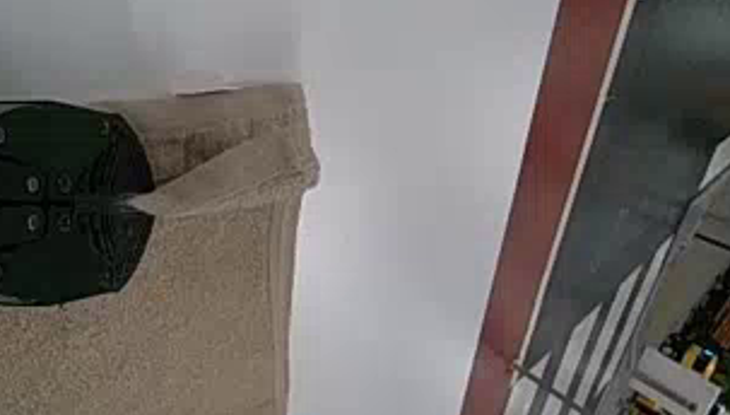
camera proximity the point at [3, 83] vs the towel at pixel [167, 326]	the point at [3, 83]
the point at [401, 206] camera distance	37.2 cm
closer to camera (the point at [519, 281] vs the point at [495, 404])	the point at [519, 281]
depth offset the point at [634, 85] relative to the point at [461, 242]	267.6 cm
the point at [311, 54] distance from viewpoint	26.1 cm
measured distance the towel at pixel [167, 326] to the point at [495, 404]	387.8 cm
